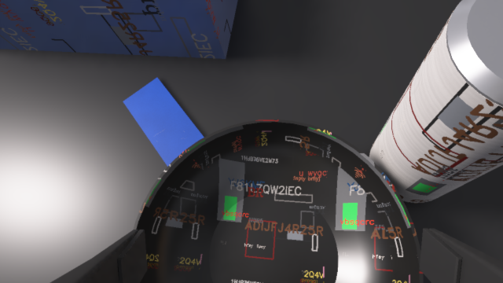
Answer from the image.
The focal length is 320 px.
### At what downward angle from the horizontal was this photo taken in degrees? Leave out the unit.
67

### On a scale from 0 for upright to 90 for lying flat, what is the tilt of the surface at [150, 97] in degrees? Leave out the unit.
90

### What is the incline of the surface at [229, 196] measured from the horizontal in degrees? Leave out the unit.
25

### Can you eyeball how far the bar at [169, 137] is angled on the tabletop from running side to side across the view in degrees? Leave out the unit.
53

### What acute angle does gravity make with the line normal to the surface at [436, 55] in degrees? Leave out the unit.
90

